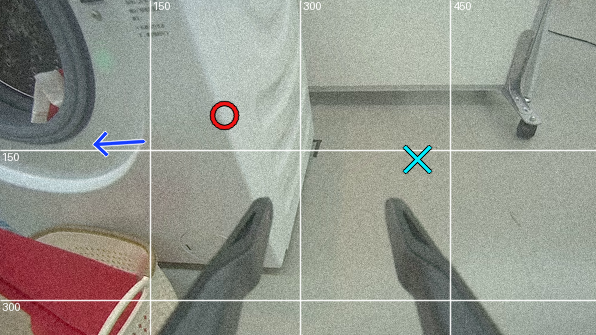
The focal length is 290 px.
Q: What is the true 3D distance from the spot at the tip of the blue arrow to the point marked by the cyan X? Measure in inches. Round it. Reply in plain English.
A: roughly 26 in
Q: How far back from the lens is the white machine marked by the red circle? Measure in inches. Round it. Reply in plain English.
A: Somewhere near 12 in.
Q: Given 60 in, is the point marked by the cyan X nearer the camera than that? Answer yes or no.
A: Yes.
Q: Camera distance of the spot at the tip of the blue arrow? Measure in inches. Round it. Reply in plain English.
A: About 15 in from the camera.
